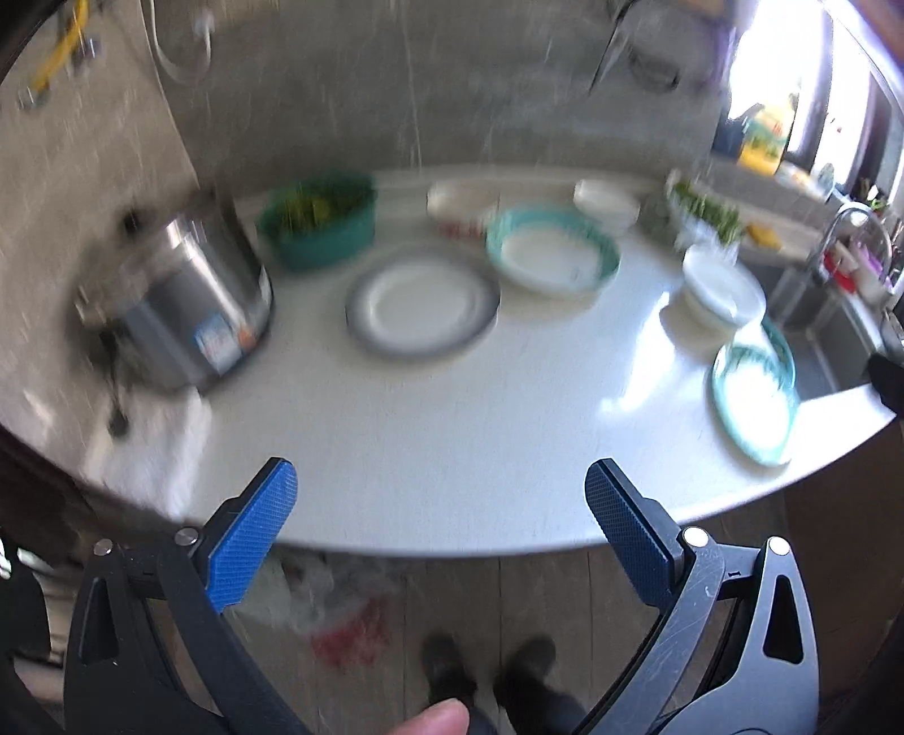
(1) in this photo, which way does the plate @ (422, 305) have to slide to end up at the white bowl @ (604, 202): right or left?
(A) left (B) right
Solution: B
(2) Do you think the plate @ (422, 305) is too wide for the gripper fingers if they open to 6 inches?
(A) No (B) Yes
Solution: B
